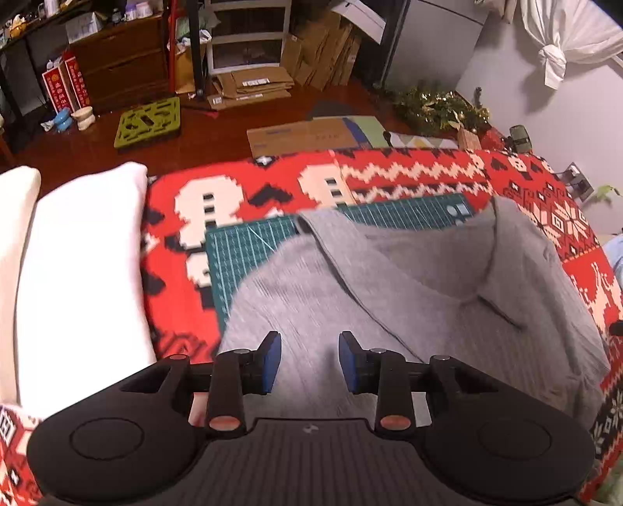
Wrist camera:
**What depth would a depth sensor at the camera report for point 299,374? Answer in a sentence.**
The camera sees point 299,374 at a depth of 7.8in.

**What depth would a depth sensor at the camera report for point 375,444? Answer in a sentence.**
The camera sees point 375,444 at a depth of 2.1in.

**What depth would a depth sensor at the camera report for point 120,269? Answer in a sentence.**
The camera sees point 120,269 at a depth of 7.4in.

**What depth would a depth sensor at the camera report for point 238,309? Answer in a sentence.**
The camera sees point 238,309 at a depth of 8.4in.

**What depth would a depth sensor at the camera report for point 349,311? Answer in a sentence.**
The camera sees point 349,311 at a depth of 8.9in.

**What depth would a depth sensor at the camera report for point 174,145? Answer in a sentence.**
The camera sees point 174,145 at a depth of 39.1in.

